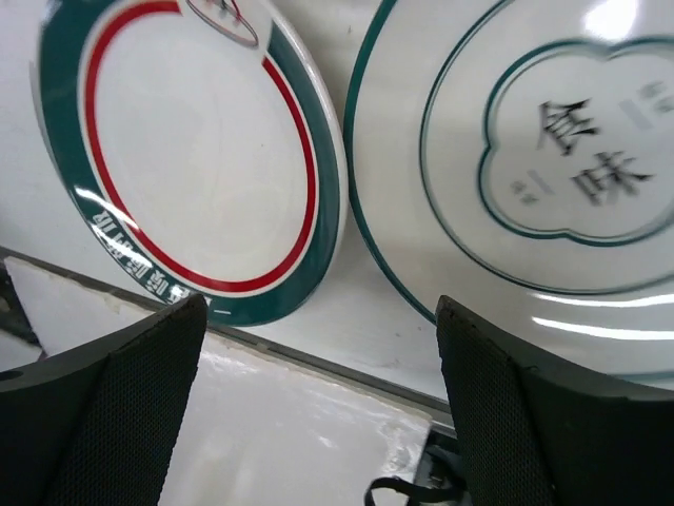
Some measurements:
the surface at column 20, row 292 vs the surface at column 374, row 361, which is further away
[A] the surface at column 20, row 292
[B] the surface at column 374, row 361
Answer: [A] the surface at column 20, row 292
Estimate the camera's range to the surface at column 262, row 19.
[A] 87 millimetres
[B] 42 millimetres
[C] 180 millimetres
Answer: [C] 180 millimetres
What's the depth to the surface at column 56, row 279?
[A] 204 millimetres
[B] 63 millimetres
[C] 367 millimetres
[D] 113 millimetres
Answer: [C] 367 millimetres
Give the depth of the surface at column 173, row 428 relative to the camera.
[A] 442 millimetres
[B] 231 millimetres
[C] 120 millimetres
[D] 848 millimetres
Answer: [C] 120 millimetres
Would the surface at column 123, row 315 be farther from the viewpoint than the surface at column 402, row 183?
[A] No
[B] Yes
Answer: [B] Yes
